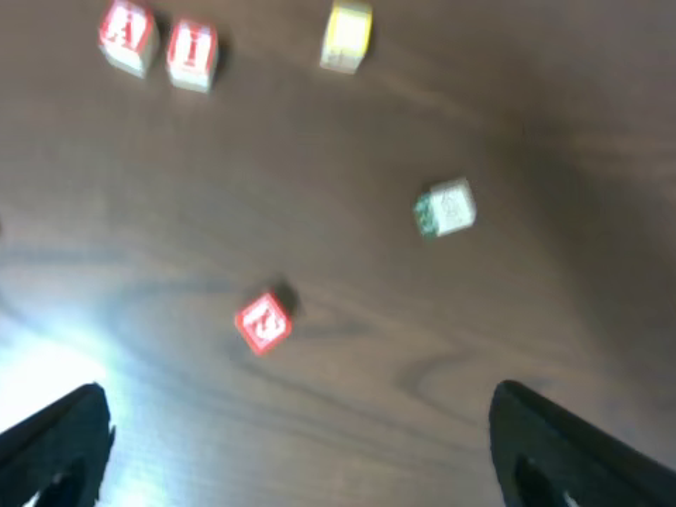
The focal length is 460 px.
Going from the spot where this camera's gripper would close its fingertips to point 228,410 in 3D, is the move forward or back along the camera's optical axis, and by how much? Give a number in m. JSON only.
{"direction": "forward", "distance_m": 0.241}

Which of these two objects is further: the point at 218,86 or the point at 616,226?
the point at 616,226

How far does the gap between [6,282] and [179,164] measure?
152 millimetres

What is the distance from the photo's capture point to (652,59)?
433mm

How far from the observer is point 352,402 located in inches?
14.02

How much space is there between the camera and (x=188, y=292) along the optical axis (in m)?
0.334

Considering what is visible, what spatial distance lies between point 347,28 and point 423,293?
0.691 feet

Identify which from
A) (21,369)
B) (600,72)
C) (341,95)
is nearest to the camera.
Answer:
(21,369)

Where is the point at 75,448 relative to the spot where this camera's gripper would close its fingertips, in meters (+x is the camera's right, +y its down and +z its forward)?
(-0.037, 0.001, -0.017)

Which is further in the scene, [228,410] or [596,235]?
[596,235]

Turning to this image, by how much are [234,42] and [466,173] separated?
0.215m

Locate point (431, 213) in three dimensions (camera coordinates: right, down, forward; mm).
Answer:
(69, -30, 351)

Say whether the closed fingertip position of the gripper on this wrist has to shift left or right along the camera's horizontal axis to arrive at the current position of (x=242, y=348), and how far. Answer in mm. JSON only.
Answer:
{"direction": "left", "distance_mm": 63}

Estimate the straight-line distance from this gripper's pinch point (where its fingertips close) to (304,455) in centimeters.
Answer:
27.9

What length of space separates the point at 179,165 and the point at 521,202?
0.920 ft

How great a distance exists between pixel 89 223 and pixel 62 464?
0.289 m

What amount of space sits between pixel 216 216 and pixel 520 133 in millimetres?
263

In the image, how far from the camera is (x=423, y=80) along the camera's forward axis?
0.385 metres

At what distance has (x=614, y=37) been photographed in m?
0.427

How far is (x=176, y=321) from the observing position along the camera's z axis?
33.1 centimetres

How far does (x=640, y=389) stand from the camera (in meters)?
0.410

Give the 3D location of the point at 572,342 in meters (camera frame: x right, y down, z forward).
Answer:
(0.193, 0.074, 0.399)

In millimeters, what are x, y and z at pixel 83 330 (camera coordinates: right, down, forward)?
(-186, 56, 317)

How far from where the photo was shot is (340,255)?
1.183 ft

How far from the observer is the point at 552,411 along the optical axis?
0.267 feet

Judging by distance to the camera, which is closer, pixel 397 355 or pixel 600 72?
pixel 397 355

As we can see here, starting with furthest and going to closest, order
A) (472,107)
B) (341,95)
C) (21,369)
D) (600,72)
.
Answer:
1. (600,72)
2. (472,107)
3. (341,95)
4. (21,369)
